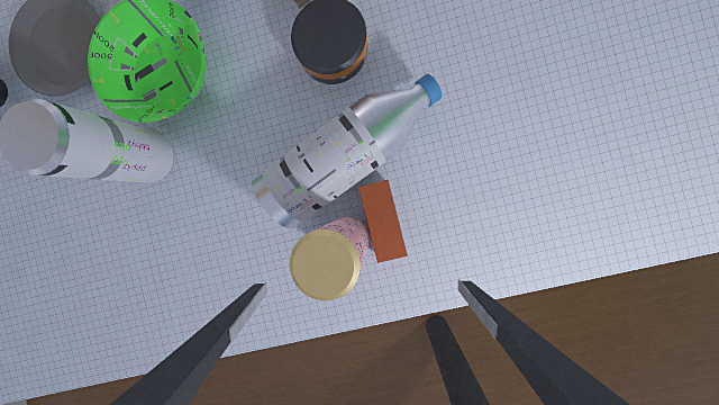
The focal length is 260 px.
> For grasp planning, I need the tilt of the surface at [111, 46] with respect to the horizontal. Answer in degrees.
Around 55°.
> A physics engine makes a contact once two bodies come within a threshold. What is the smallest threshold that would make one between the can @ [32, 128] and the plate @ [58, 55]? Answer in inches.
Around 3.7 inches.
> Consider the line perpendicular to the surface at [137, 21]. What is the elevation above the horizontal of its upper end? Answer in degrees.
Around 36°.
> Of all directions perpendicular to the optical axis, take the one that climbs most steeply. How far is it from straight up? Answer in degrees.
Around 85°.
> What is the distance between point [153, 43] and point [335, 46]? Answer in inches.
Around 9.6 inches.
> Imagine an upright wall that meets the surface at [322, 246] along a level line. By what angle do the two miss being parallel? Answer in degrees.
Around 90°.
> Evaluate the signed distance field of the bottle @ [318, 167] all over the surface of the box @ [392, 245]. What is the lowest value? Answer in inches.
Around 0.2 inches.
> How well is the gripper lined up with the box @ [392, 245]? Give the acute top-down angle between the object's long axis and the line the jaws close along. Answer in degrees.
Around 77°.
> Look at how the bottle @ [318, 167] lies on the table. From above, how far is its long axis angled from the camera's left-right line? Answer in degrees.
Around 35°.
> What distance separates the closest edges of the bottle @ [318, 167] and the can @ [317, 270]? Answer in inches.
Around 0.7 inches.
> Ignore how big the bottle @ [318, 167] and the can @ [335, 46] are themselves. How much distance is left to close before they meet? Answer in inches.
Around 1.6 inches.
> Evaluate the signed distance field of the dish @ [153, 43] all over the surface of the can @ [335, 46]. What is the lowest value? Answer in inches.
Around 3.9 inches.
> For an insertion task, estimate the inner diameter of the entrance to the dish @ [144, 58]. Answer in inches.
Around 5.5 inches.
